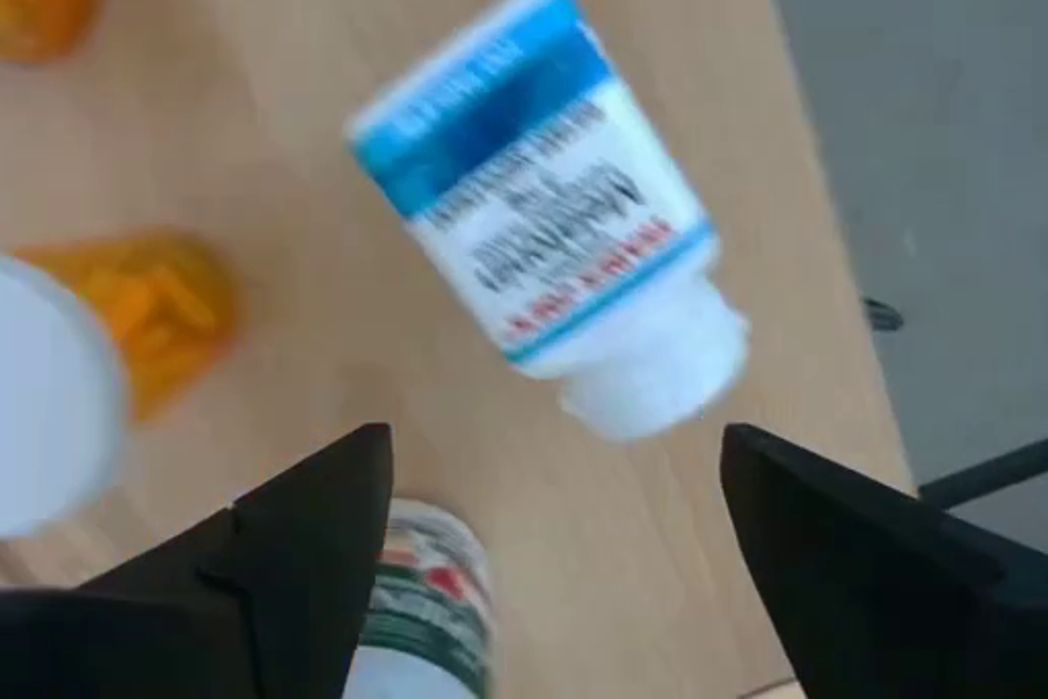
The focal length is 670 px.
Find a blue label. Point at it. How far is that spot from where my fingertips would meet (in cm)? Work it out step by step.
Where the fingertips would meet: at (565, 448), depth: about 10.9 cm
Blue label: at (548, 206), depth: about 12.2 cm
Ahead = object depth - fingertip depth = 12.2 - 10.9 = 1.3 cm
Right of the fingertips: about -0.2 cm
Down from the fingertips: about -4.2 cm
Straight-line distance = sqrt(ahead^2 + right^2 + down^2) = sqrt(1.3^2 + (-0.2)^2 + (-4.2)^2) = 4.4 cm
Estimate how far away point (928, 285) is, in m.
1.212
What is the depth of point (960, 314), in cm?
123.1
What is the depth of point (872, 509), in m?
0.073
